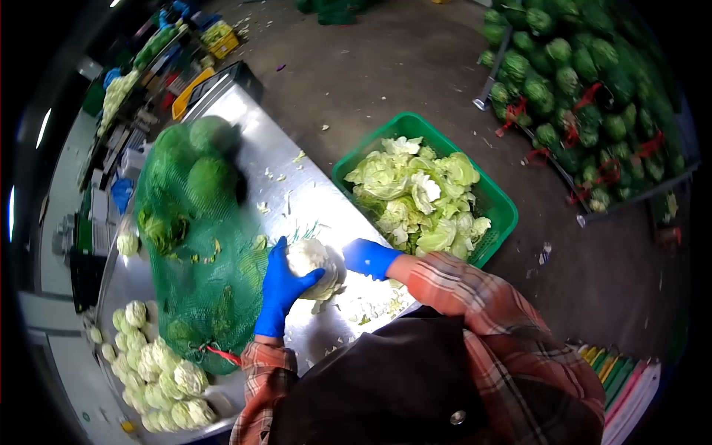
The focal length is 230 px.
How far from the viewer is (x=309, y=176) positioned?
561mm

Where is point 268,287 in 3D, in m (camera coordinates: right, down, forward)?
(-0.163, 0.115, 0.371)

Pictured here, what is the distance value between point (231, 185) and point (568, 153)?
1620mm

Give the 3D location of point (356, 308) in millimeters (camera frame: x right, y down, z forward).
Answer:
(-9, 191, 484)

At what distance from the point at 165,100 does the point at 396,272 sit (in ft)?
11.17

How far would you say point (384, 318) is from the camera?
46.8cm

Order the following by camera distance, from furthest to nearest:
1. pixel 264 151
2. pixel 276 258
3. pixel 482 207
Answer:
1. pixel 482 207
2. pixel 264 151
3. pixel 276 258

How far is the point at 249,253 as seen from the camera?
1.677 ft

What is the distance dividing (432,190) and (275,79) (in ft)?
5.70

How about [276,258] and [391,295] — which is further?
[391,295]

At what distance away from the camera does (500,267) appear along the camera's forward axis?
1.12 meters

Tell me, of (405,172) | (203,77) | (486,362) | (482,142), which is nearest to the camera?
(486,362)

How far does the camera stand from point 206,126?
50.0 cm

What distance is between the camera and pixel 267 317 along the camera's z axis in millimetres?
338

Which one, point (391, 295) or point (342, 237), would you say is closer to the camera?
point (391, 295)

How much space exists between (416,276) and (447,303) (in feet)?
0.20

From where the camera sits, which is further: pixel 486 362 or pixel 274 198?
pixel 274 198

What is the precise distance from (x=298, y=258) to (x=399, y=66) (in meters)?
1.66

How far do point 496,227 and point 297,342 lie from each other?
0.82 metres

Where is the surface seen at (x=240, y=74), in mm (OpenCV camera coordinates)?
(-905, -1121, 1277)

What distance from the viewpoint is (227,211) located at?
49.2 cm

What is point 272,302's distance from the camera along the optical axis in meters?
0.35

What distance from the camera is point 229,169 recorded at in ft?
1.80
